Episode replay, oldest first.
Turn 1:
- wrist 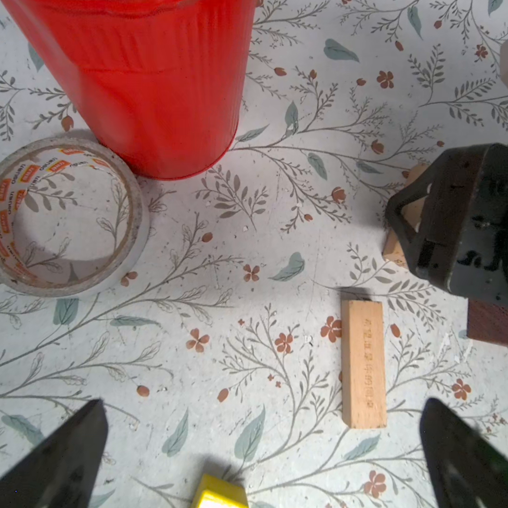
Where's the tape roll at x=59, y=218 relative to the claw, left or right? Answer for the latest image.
left

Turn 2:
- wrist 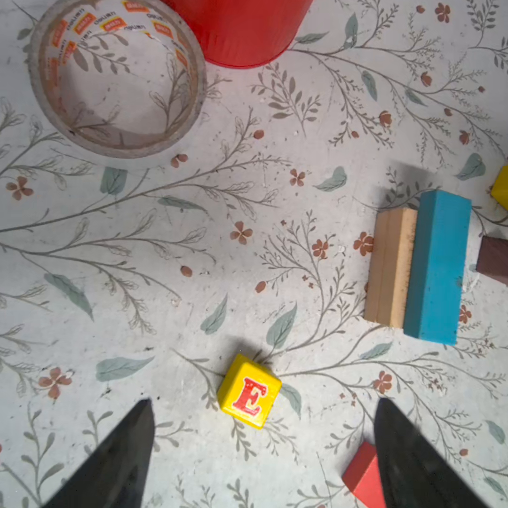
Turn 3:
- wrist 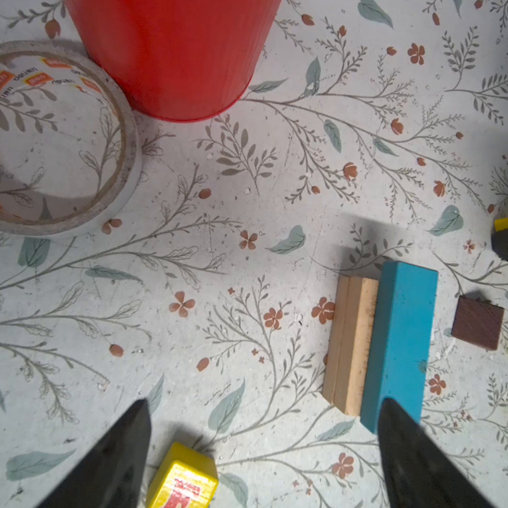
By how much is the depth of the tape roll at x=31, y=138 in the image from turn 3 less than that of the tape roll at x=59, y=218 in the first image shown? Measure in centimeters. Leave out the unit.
3.3

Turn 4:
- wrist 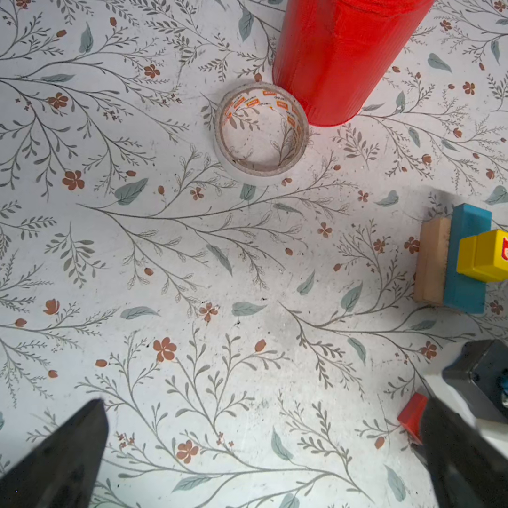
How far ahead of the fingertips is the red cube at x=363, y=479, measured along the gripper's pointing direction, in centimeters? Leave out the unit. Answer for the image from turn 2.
5.8

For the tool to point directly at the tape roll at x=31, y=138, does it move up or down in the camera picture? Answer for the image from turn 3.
up

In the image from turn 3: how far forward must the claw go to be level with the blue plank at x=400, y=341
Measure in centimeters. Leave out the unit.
7.2

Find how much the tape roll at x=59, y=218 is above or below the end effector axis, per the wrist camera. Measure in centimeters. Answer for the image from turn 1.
up by 0.5

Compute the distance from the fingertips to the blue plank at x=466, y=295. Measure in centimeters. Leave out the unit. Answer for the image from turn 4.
25.4

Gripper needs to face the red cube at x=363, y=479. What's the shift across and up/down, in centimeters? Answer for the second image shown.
right by 6.8 and down by 14.1

